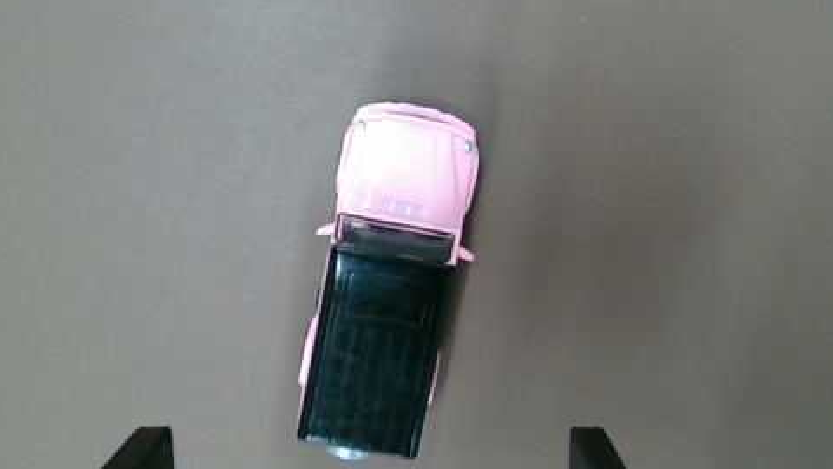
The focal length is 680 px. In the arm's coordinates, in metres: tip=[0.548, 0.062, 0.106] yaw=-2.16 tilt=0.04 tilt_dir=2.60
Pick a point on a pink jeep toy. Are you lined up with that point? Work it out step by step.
Pink jeep toy: at (406, 169)
Going straight down, the gripper lands at: (385, 338)
Offset right in the image: about 0.009 m
Offset up in the image: about 0.057 m
Image right, in the arm's axes = (cos(yaw), sin(yaw)) = (cos(-2.16), sin(-2.16)) = (-0.556, -0.831)
Image up, in the arm's axes = (-sin(yaw), cos(yaw)) = (0.831, -0.556)
Move = offset right * image right + offset up * image up = 0.009 * (-0.556, -0.831) + 0.057 * (0.831, -0.556) = (0.042, -0.039) m
Goal = tip + move = (0.548, 0.062) + (0.042, -0.039) = (0.590, 0.023) m
Length of the move = sqrt(0.042^2 + (-0.039)^2) = 0.057 m
Lined up (within 0.02 m)? 0.057 >= 0.02, so no
